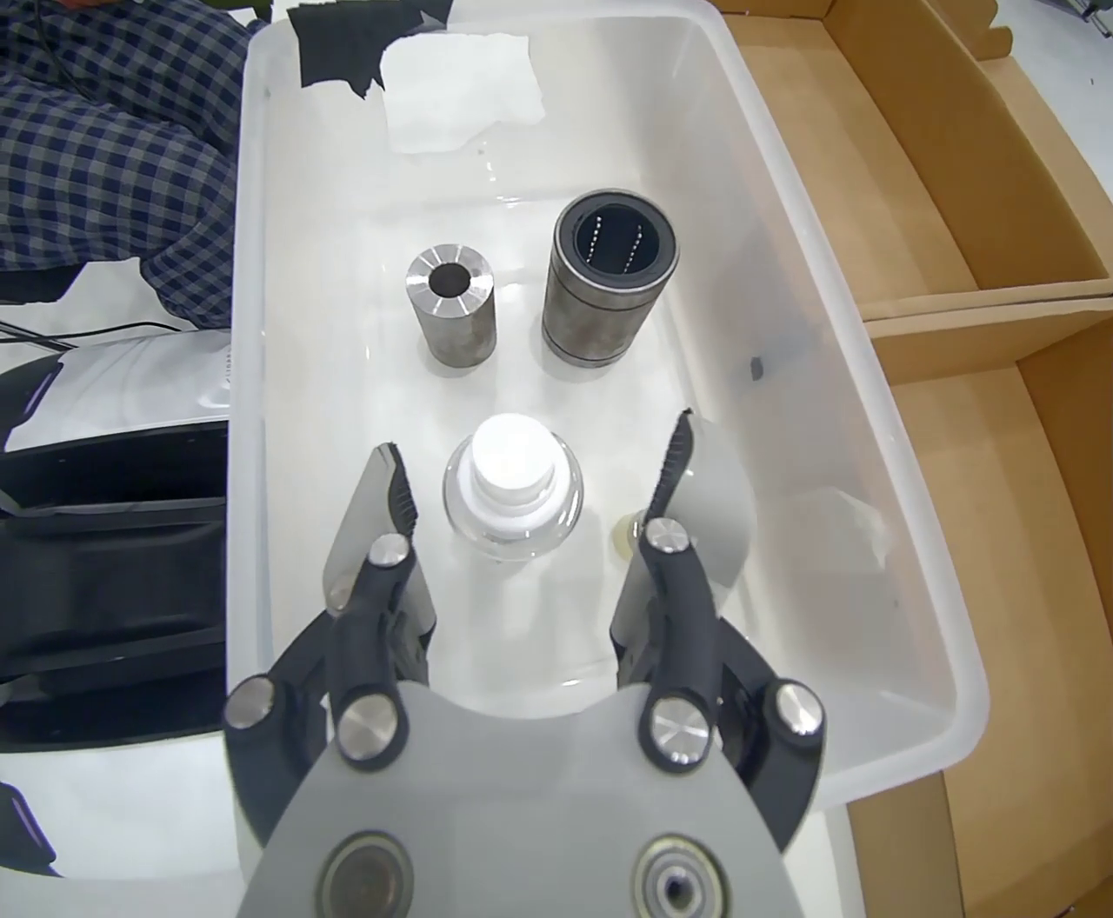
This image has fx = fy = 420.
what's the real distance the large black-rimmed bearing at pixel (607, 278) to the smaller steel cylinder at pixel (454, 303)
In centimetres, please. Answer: 6.5 centimetres
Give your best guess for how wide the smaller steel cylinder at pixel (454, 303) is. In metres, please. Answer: 0.035 metres
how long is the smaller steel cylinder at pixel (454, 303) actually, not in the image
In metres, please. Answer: 0.059 metres
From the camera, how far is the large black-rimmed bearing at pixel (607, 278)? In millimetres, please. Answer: 160 millimetres
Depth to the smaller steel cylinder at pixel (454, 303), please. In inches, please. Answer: 6.9 inches
